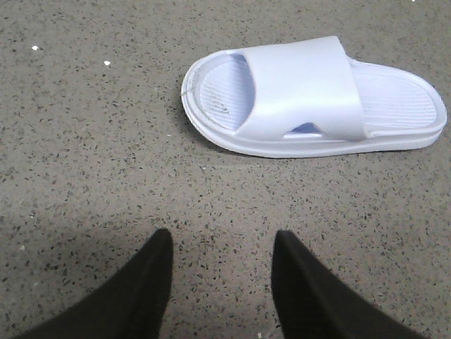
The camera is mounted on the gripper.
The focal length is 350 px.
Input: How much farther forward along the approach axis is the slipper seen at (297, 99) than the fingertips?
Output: 150 millimetres
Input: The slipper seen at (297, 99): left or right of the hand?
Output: right
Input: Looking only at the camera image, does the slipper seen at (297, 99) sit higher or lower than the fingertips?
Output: higher
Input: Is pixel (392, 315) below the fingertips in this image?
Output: yes
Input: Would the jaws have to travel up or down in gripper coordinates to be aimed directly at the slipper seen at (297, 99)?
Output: up
